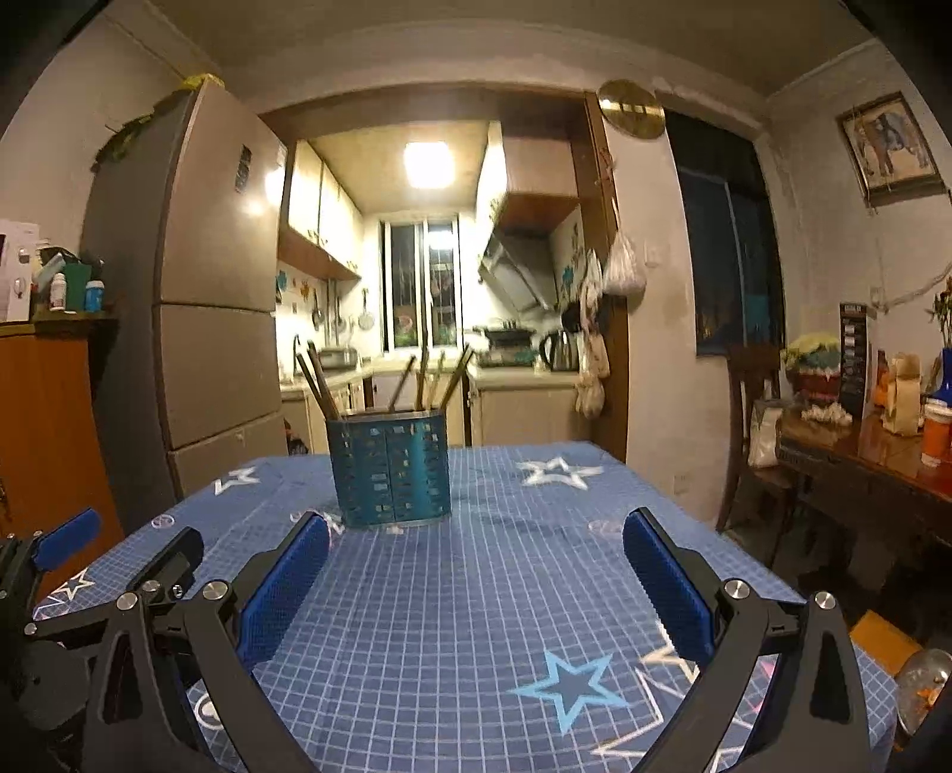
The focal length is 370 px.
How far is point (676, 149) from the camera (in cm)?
129.8
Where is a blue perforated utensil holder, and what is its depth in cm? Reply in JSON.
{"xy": [388, 460], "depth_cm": 42.5}
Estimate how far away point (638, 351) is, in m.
1.34
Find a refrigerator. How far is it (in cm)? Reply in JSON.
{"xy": [183, 385], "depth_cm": 68.7}
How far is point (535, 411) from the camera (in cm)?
165.1
